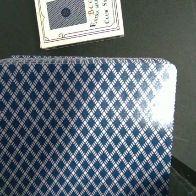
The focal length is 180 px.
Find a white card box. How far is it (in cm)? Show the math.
Pixel: (78, 12)
Endpoints: (36, 17), (120, 4)
Span in pixels = √((120 − 36)² + (17 − 4)²) = 85 px
Real span ≈ 8.8 cm
Depth = focal length × real span / span in pixels = 180 × 8.8 / 85 = 18.6 cm
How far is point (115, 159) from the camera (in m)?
0.064
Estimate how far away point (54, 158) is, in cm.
6.4
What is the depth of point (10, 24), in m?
0.220
